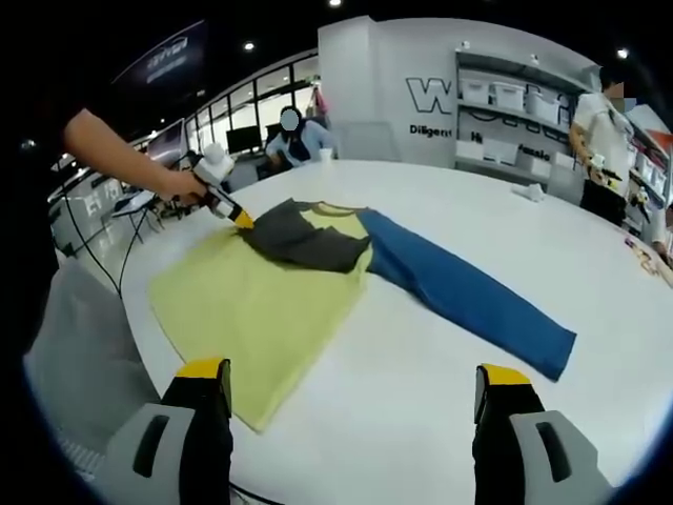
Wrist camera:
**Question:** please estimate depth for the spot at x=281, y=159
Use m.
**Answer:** It's about 2.005 m away.

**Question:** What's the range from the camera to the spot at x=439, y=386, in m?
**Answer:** 0.161 m, roughly.

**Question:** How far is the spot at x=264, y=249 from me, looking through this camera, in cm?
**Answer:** Estimated at 36.6 cm.

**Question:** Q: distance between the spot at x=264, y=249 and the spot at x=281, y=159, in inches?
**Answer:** About 79.1 in.

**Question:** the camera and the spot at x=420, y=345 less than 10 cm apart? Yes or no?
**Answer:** No

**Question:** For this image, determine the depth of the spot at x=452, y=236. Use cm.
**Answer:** Approximately 37.8 cm.

